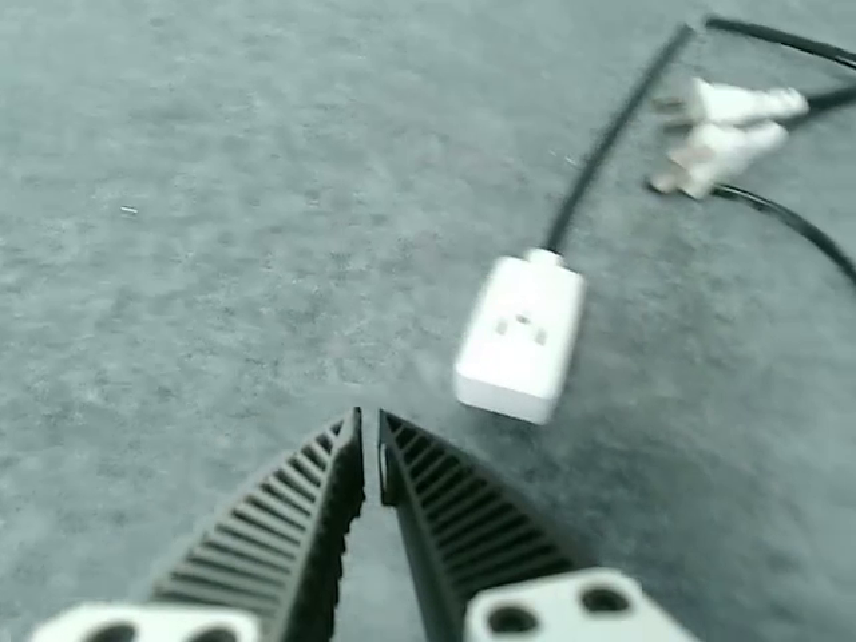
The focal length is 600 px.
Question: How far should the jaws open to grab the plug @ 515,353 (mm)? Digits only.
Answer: 31

